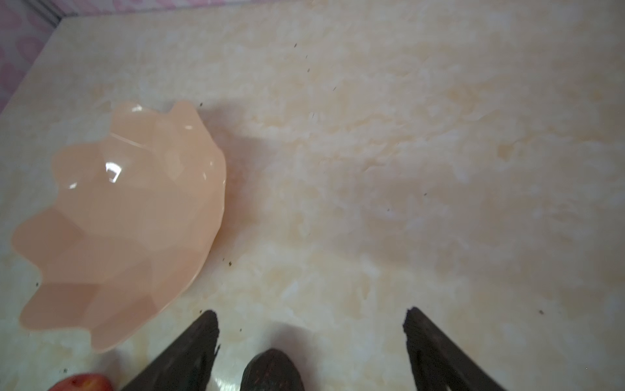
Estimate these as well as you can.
What is the distance between the camera and point (x=563, y=165) in cm? 22 cm
Give me the range from the camera to the peach-pink fruit bowl at (x=135, y=220). Give it in cm. Don't guess: give absent if it isn't shown. 29 cm
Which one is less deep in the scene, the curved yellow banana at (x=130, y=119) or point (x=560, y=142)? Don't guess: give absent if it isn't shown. absent
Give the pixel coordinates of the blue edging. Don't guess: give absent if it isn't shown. absent
